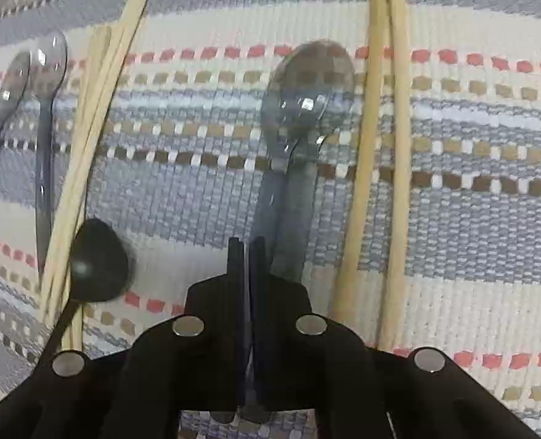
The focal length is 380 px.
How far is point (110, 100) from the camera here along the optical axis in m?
0.19

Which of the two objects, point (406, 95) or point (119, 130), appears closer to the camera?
point (406, 95)

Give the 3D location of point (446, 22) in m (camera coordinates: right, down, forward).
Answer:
(0.086, -0.089, 0.148)

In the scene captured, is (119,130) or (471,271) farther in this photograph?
(119,130)

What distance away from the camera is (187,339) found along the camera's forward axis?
0.08 meters

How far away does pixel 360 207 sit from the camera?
0.15 meters

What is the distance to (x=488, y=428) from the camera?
5.3cm

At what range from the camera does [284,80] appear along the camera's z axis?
0.541 feet

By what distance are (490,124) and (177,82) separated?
0.15m

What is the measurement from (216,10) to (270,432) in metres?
0.21

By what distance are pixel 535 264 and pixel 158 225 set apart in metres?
0.17

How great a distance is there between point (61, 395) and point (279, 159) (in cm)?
12.5

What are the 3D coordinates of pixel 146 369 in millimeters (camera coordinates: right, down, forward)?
(-23, 30, 68)

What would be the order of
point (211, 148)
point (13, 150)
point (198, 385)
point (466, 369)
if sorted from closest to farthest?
point (198, 385)
point (466, 369)
point (211, 148)
point (13, 150)

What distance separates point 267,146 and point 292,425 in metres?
0.12

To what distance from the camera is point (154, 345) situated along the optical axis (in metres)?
0.07

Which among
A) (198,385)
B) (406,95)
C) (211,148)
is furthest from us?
(211,148)

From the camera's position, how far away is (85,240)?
16.0 centimetres

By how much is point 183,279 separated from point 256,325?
8.3 cm

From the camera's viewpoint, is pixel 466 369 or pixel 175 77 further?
pixel 175 77

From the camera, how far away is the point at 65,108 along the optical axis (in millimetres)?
202

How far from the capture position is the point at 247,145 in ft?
0.54

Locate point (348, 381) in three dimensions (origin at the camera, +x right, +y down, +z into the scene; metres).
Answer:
(0.015, 0.031, 0.067)
